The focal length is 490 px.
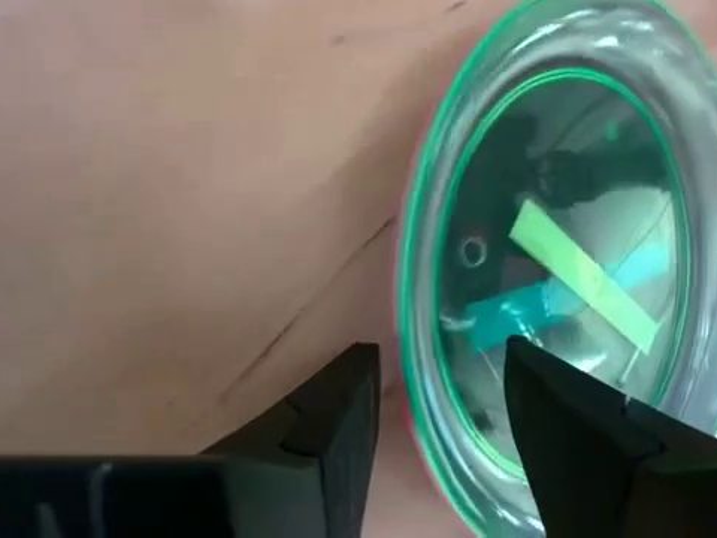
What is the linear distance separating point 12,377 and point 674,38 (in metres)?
0.16

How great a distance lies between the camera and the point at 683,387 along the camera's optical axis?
5.18 inches

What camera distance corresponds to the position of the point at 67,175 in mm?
65

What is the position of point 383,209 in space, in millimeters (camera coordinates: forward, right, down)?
(86, 4, -10)

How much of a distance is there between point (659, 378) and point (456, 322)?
2.90 inches

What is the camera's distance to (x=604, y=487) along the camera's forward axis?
6.2 cm

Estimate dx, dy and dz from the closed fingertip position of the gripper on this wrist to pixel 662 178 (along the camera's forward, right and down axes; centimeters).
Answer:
(1.6, 6.2, -4.3)

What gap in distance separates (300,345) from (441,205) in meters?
0.04

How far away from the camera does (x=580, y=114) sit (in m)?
0.11

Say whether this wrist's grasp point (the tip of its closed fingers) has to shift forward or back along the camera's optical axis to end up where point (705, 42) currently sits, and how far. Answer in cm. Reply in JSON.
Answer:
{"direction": "forward", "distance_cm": 2.8}

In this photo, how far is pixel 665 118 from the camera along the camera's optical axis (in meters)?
0.12

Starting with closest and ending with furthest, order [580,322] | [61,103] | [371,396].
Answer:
[61,103], [371,396], [580,322]

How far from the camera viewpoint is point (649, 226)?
12.1cm

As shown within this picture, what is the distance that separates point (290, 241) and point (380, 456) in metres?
0.04

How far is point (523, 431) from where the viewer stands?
0.09 metres

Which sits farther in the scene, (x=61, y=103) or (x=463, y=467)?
(x=463, y=467)

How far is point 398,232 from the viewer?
3.43 inches

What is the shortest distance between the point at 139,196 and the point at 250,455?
0.04 metres

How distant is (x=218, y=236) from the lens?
0.07 m

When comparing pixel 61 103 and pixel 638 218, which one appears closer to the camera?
pixel 61 103

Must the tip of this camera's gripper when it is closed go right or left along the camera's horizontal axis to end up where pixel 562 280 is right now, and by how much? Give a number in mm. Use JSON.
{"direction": "right", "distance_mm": 27}

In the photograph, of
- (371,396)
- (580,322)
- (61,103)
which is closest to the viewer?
(61,103)

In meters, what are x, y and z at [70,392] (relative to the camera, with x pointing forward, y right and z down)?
(0.065, -0.037, 0.016)

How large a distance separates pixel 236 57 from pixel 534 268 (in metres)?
0.07

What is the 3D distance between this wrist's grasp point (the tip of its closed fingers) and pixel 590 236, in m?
0.04

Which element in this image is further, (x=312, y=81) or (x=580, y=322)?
(x=580, y=322)

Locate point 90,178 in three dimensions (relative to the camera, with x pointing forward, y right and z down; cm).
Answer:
(6.6, -3.5, -1.2)
